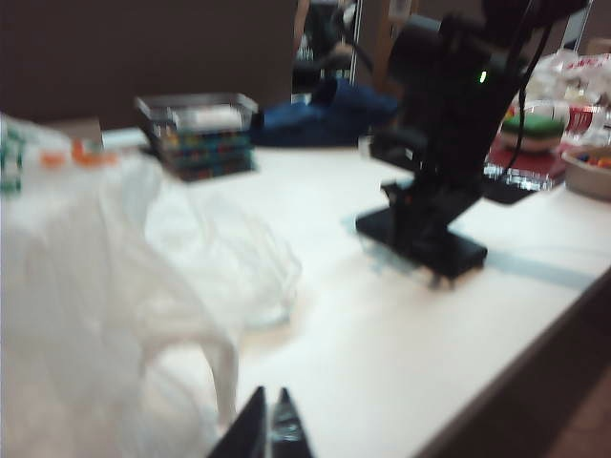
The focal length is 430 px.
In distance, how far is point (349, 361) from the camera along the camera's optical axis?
33.5 cm

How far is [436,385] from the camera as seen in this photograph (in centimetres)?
31.8

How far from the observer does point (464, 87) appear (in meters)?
0.385

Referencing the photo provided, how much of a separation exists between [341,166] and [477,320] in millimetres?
409

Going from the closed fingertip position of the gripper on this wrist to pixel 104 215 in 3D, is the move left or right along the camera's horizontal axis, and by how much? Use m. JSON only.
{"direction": "left", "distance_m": 0.093}

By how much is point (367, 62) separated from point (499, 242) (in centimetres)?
56.5

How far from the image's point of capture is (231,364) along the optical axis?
23.0 cm

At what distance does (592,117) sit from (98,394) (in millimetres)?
1133

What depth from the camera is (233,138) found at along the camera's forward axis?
2.251 feet

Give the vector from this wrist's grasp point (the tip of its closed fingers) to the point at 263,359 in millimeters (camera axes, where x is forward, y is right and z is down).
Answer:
(237, -30, 61)

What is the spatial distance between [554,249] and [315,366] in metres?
0.348

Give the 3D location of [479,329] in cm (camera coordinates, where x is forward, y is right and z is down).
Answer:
(37.7, 14.4, 8.6)

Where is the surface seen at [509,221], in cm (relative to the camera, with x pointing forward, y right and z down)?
(57.7, 25.9, -1.1)

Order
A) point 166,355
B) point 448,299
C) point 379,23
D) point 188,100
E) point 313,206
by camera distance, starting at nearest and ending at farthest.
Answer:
point 166,355, point 448,299, point 313,206, point 188,100, point 379,23

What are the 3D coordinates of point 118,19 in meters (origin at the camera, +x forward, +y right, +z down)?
(0.679, -0.304, -0.329)

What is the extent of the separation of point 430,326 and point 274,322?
5.30 inches

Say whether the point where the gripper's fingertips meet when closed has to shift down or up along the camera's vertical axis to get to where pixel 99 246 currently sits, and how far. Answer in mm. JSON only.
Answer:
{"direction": "up", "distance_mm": 30}

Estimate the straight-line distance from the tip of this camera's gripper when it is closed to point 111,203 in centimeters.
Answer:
16.0

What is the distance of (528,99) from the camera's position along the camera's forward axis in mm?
1128

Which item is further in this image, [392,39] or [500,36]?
[392,39]

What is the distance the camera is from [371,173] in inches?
28.21

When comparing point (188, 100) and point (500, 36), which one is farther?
point (188, 100)

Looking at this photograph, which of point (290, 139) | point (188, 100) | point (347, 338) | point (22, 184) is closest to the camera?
point (22, 184)

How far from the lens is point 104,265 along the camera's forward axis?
20.9cm

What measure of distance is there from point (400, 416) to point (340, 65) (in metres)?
1.422

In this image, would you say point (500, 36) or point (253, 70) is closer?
point (500, 36)

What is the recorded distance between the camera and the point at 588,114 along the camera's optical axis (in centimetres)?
100.3
